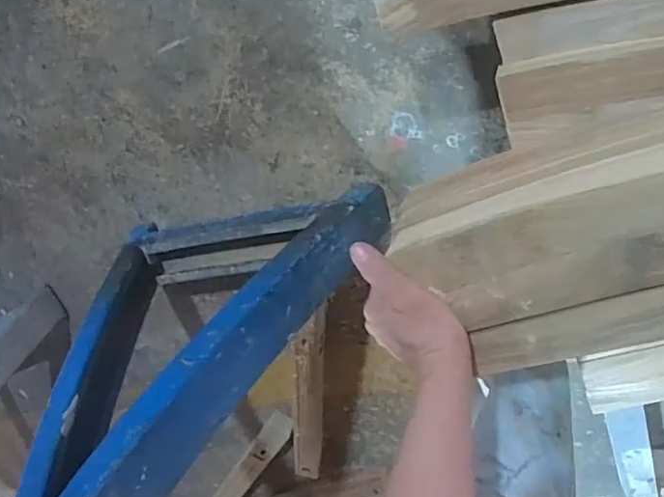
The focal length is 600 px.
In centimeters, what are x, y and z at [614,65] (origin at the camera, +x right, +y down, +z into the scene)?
(23.1, -16.9, 46.1)

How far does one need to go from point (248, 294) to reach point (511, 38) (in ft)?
1.19

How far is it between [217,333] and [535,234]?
330mm

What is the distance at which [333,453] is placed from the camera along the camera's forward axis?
1175 millimetres

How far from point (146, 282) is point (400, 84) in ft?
1.49

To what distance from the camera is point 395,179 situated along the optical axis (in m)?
0.79

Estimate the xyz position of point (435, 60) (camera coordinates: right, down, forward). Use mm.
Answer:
(112, -229, 694)

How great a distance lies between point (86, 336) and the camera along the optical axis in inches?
26.46

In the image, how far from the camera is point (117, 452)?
1.570ft

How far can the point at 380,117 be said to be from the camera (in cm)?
75.5

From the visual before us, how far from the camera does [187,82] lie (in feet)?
2.62

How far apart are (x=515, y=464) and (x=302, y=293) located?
0.983ft

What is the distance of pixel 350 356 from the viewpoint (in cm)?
98.7

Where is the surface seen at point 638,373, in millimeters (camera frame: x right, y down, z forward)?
(346, 140, 602)

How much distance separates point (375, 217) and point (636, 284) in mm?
429

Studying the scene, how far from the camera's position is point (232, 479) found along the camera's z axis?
1.22 meters

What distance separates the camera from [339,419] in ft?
3.52

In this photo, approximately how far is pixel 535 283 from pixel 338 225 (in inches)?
12.99
